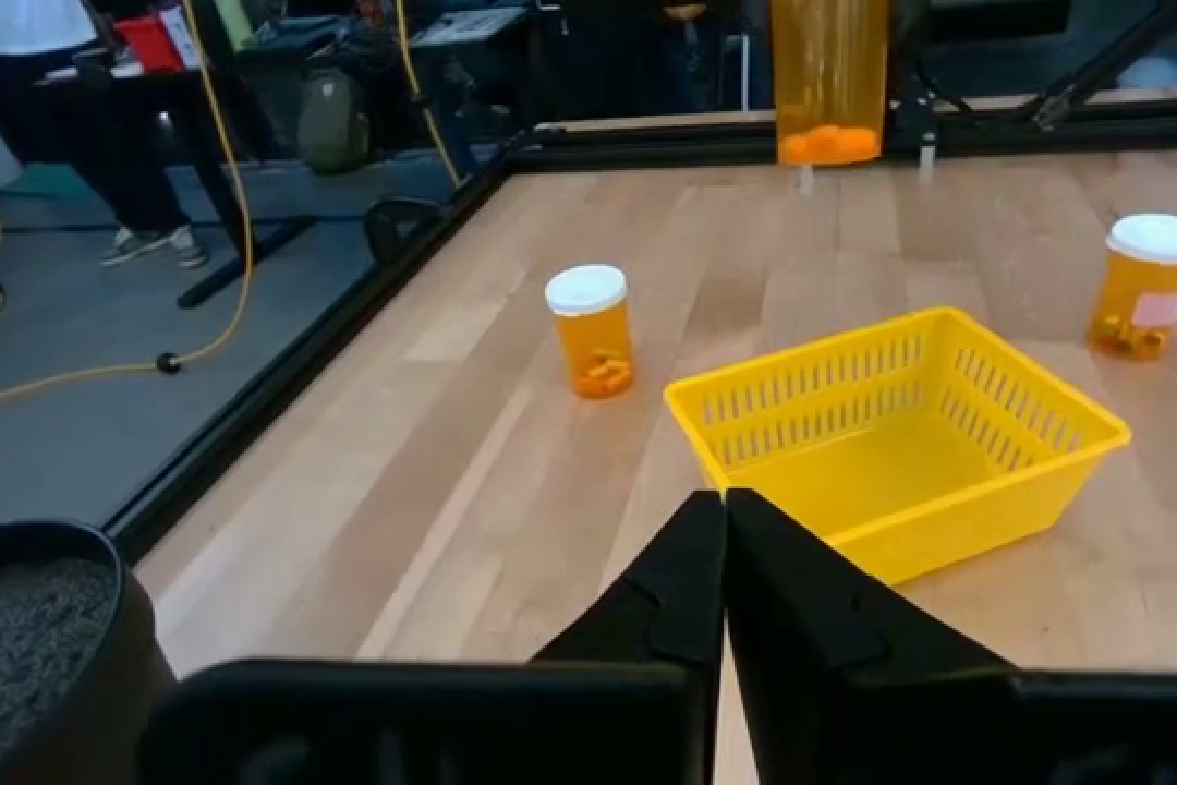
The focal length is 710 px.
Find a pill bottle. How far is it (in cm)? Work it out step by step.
Pixel: (1162, 247)
Endpoints: (1133, 357), (1168, 216)
Span in pixels = √((1168 − 1133)² + (357 − 216)²) = 145 px
True span ≈ 7.4 cm
Distance = focal length × true span ÷ span in pixels = 710 × 7.4 ÷ 145 = 36.2 cm
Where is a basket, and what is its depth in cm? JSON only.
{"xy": [901, 428], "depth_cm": 35.5}
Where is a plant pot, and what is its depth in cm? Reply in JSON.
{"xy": [66, 742], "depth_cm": 17.7}
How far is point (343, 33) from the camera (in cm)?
223.7
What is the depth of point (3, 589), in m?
0.226
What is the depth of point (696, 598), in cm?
7.1
